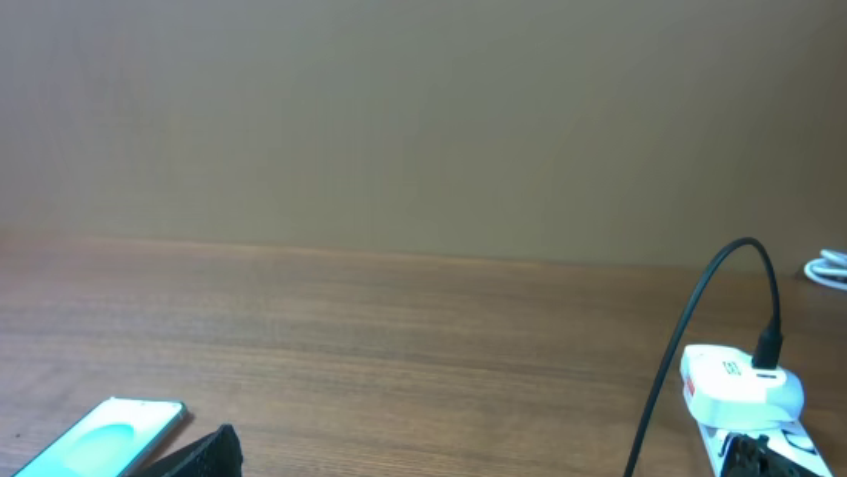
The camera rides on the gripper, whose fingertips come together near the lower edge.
Find the distance between the phone @ x=109, y=440 and the camera. No need to be exact.
around 13 in
